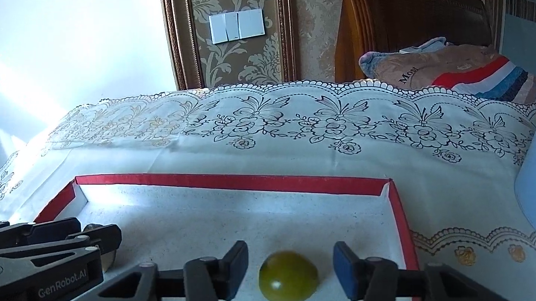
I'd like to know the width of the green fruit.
3.3 centimeters.
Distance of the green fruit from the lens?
14.5 centimeters.
